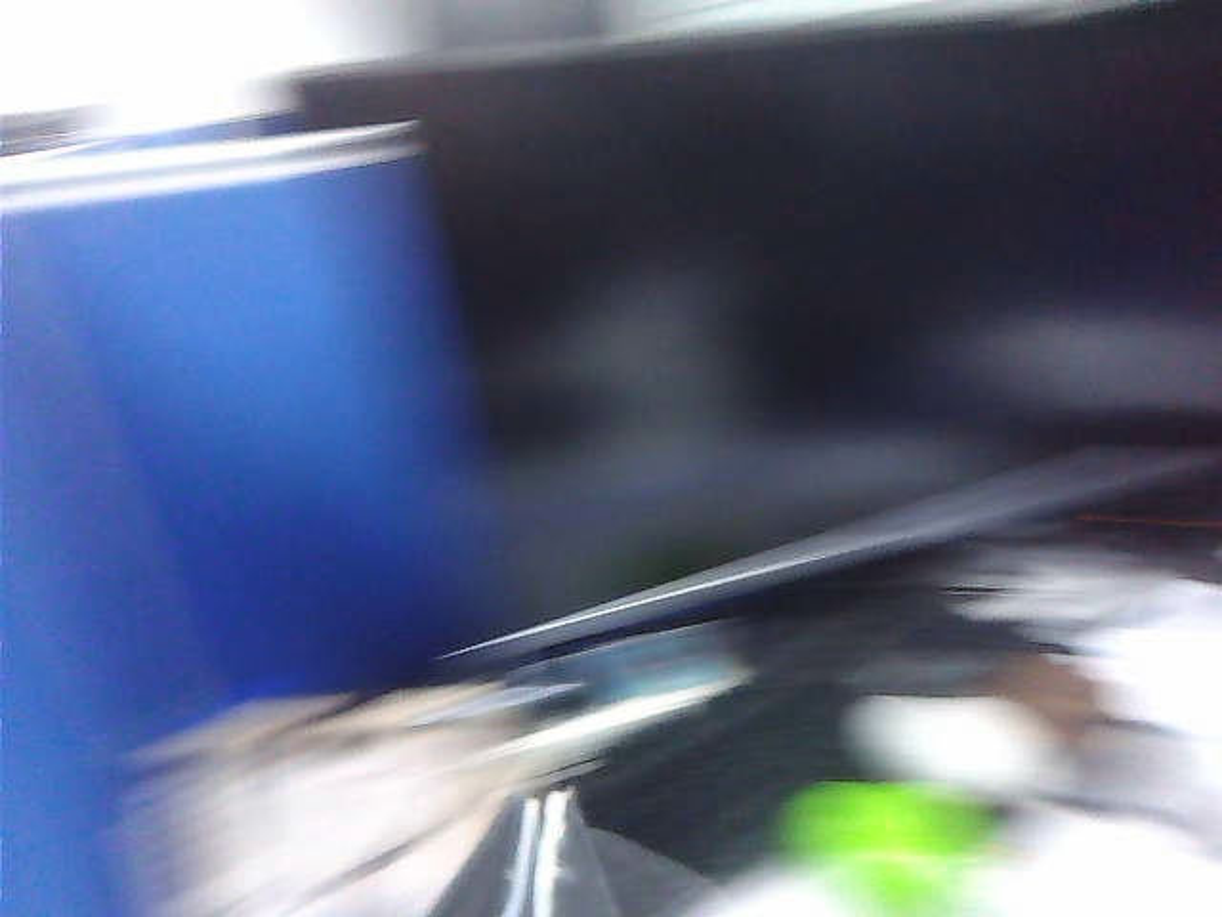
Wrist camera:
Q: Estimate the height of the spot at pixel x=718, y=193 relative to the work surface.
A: About 366 millimeters
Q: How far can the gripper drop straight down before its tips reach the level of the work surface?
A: About 364 millimeters
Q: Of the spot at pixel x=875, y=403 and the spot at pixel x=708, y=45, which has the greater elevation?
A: The spot at pixel x=708, y=45
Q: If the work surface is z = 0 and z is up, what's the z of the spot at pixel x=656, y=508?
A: About 173 millimeters
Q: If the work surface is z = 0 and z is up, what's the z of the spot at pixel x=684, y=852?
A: About 0 millimeters
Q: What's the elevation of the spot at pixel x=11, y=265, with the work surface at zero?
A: About 379 millimeters
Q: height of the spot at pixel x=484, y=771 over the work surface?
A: About 78 millimeters
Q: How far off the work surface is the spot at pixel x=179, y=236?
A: About 378 millimeters
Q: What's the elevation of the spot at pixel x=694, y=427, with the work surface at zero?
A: About 223 millimeters
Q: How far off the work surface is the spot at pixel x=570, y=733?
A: About 0 millimeters
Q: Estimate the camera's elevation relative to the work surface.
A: About 435 millimeters
